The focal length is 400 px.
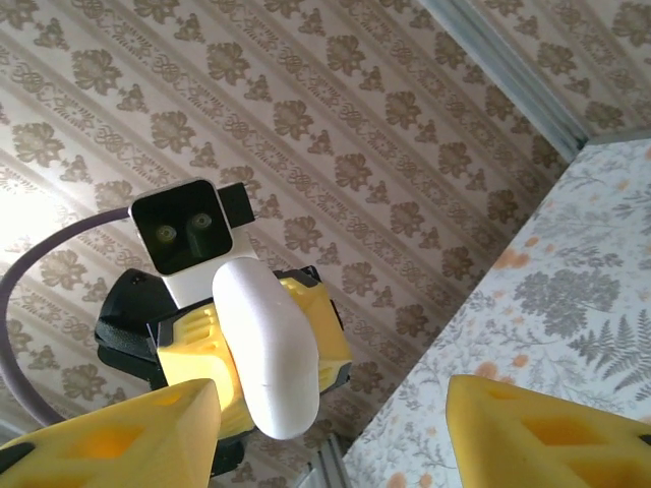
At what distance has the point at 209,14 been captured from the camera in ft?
2.048

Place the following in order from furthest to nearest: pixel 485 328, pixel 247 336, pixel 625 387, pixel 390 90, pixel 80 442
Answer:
pixel 390 90 > pixel 485 328 > pixel 625 387 > pixel 247 336 > pixel 80 442

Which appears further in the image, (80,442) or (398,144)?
(398,144)

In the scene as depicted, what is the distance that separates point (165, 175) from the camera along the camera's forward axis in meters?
0.646

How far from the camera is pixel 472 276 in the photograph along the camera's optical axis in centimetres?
78.0

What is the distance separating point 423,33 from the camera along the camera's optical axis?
69.3cm

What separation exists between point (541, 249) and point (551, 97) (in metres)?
0.303

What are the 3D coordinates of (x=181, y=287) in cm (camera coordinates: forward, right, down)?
(20.7, -7.7, 2.3)

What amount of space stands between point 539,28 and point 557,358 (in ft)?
1.642

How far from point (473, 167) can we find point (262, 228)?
40.9 centimetres

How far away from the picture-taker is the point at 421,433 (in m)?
0.582

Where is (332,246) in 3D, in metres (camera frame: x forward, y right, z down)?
(0.719, 0.007, 0.005)

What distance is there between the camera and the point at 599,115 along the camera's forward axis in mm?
685

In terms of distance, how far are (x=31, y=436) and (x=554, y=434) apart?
0.092m

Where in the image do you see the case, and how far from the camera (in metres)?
(267,347), 0.104 metres

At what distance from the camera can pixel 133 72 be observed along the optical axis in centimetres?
61.6

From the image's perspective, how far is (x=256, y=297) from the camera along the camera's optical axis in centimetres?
11.7

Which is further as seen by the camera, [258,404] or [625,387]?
[625,387]
